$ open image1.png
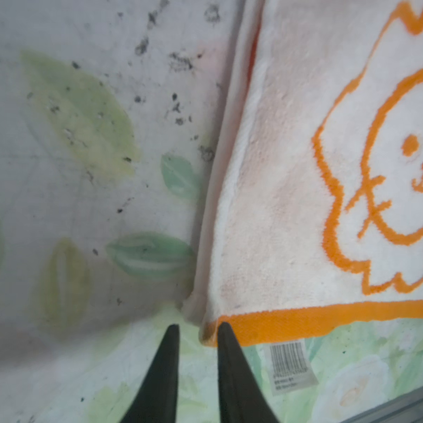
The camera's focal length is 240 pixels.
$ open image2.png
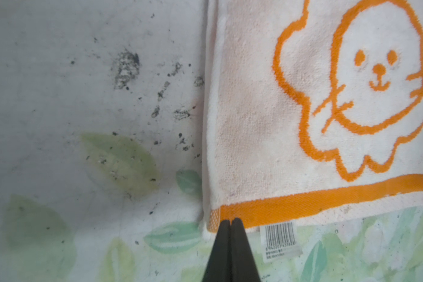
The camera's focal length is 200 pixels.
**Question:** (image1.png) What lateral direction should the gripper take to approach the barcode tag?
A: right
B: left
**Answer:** A: right

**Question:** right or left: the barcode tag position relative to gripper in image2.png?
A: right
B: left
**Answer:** A: right

